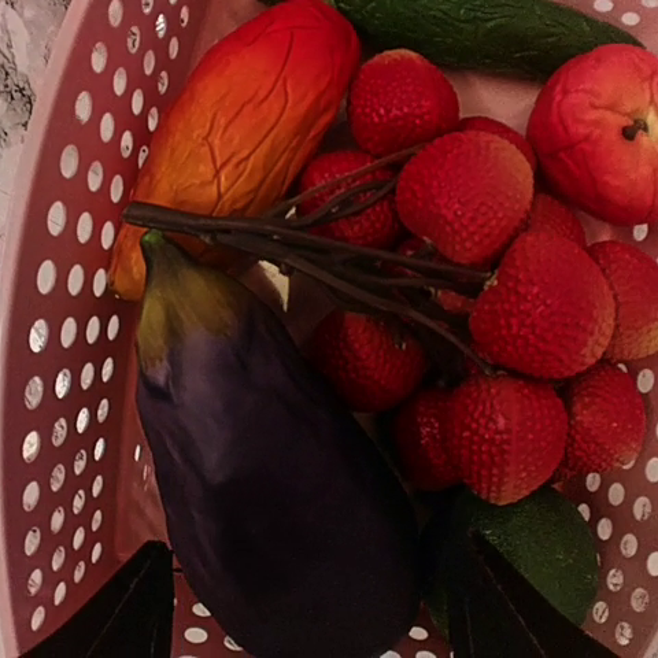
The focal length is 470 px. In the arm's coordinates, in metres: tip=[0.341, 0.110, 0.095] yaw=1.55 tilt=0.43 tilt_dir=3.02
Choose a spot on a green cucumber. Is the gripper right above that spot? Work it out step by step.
Green cucumber: pixel (502, 37)
Spot straight below the gripper: (302, 531)
Gap right in the image ~ 0.077 m
Gap up in the image ~ 0.154 m
Image right, in the arm's axes = (cos(yaw), sin(yaw)) = (cos(1.55), sin(1.55)) = (0.021, 1.000)
Image up, in the arm's axes = (-sin(yaw), cos(yaw)) = (-1.000, 0.021)
Move = gap right * image right + gap up * image up = 0.077 * (0.021, 1.000) + 0.154 * (-1.000, 0.021) = (-0.152, 0.080) m
Target = tip + move = (0.341, 0.110) + (-0.152, 0.080) = (0.189, 0.190) m
Length of the move = sqrt((-0.152)**2 + 0.080**2) = 0.172 m
Lined up (within 0.02 m)? 0.172 >= 0.02, so no
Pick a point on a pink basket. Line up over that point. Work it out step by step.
Pink basket: pixel (73, 492)
Spot straight below the gripper: (302, 531)
Gap right in the image ~ -0.074 m
Gap up in the image ~ -0.003 m
Image right, in the arm's axes = (cos(yaw), sin(yaw)) = (cos(1.55), sin(1.55)) = (0.021, 1.000)
Image up, in the arm's axes = (-sin(yaw), cos(yaw)) = (-1.000, 0.021)
Move = gap right * image right + gap up * image up = -0.074 * (0.021, 1.000) + (-0.003) * (-1.000, 0.021) = (0.001, -0.074) m
Target = tip + move = (0.341, 0.110) + (0.001, -0.074) = (0.342, 0.036) m
Length of the move = sqrt(0.001**2 + (-0.074)**2) = 0.074 m
Lined up before the move (within 0.02 m)? 0.074 >= 0.02, so no
